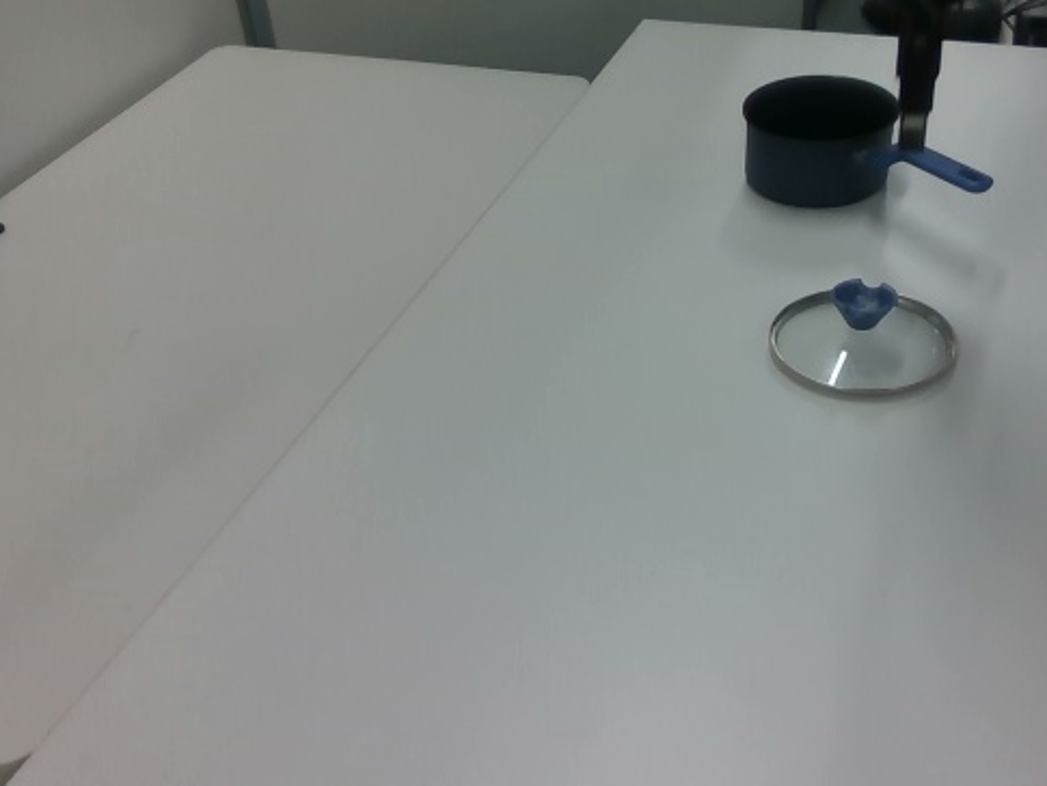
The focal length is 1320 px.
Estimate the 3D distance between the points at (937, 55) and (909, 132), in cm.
6.4
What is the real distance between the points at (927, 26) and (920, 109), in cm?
6.4
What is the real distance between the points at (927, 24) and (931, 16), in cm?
0.7
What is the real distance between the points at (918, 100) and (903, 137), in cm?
4.7
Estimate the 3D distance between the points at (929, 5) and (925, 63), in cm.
4.7
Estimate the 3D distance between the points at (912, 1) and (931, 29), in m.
0.028
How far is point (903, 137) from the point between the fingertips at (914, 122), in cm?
5.1
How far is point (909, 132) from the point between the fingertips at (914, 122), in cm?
6.0
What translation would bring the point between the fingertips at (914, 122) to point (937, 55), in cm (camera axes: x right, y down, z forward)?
0.0, -4.0, -7.3
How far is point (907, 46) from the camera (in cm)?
102.5
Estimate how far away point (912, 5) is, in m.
1.033
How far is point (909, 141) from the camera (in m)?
1.085
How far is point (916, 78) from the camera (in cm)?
103.3
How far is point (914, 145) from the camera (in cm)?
108.5
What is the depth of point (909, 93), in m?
1.163
